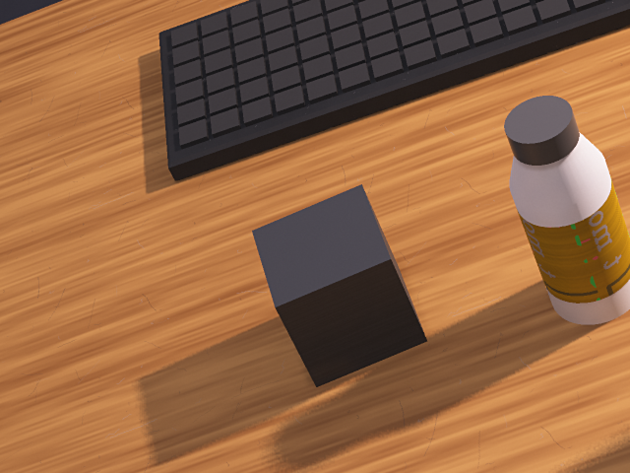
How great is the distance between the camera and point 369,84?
3.281ft

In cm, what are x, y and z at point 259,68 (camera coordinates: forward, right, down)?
(104.0, -3.2, -9.5)

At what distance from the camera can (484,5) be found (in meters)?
1.010

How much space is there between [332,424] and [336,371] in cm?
2.8

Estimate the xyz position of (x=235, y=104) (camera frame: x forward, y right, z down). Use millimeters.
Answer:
(1024, -44, -73)

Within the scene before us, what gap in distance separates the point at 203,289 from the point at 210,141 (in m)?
0.102

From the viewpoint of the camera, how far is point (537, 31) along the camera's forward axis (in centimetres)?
98.3

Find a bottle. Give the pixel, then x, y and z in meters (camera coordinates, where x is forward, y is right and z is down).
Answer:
[569,212], at (0.793, 0.110, -0.010)

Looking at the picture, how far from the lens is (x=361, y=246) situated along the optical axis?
2.769 feet

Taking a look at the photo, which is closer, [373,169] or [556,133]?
[556,133]

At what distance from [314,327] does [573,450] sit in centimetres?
13.4

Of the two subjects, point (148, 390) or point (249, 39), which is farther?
point (249, 39)

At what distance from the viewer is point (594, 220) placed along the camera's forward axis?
31.48 inches

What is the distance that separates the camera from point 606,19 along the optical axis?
97.6 centimetres

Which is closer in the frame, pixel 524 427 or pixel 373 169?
pixel 524 427

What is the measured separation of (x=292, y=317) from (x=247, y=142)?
0.619 ft

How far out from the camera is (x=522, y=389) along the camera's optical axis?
0.827 m

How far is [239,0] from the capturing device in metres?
1.127
